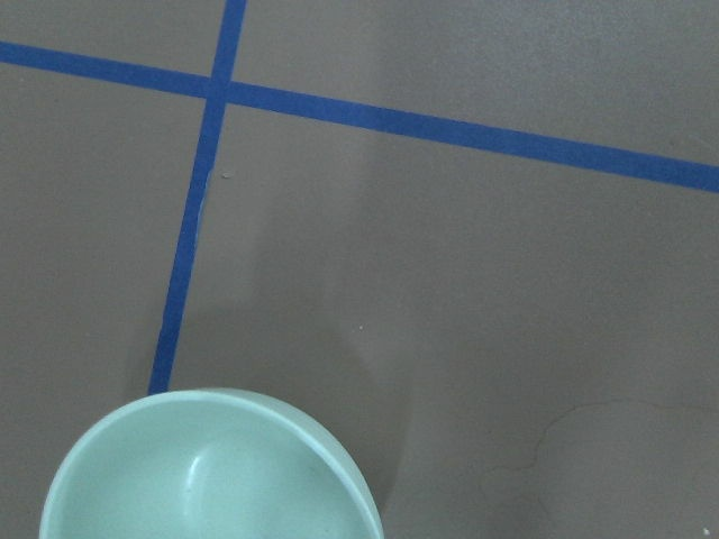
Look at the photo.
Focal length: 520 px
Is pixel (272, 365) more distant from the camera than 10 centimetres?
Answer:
yes
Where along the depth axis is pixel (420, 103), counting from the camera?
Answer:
I'd say 22.3 centimetres.
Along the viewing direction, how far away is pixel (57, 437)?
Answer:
About 25.7 centimetres.
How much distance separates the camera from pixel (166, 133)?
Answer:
Around 24.2 centimetres.
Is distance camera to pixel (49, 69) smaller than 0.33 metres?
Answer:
yes
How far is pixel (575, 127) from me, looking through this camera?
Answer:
It's 21.2 centimetres away.
